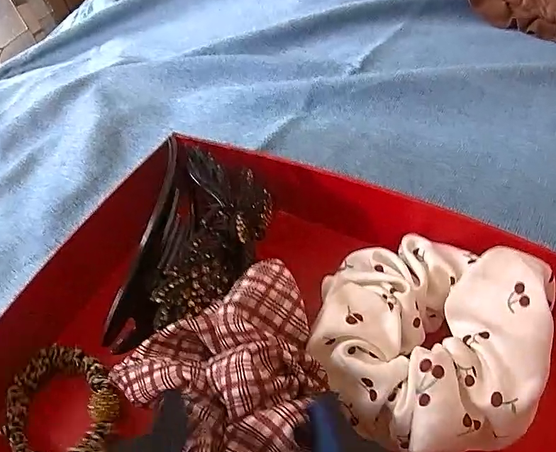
Prompt: Going by depth from the camera, is the spot at pixel (171,114) the nearer one relative to the red plaid scrunchie near (237,402)?
Response: No

Prompt: So how far away from us is the white cherry-print scrunchie near (440,353) in this picture? Answer in centimeters.
Response: ~11.1 centimetres

Prompt: How far back from the lens is the spot at pixel (364,131)? Answer in centimeters.
Response: ~24.3 centimetres

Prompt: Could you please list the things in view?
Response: Red tray, scrunchies, dark hair accessory with beads, leopard-patterned band, blue cloth

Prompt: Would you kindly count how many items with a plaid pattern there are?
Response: One

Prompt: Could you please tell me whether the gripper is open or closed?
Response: Open

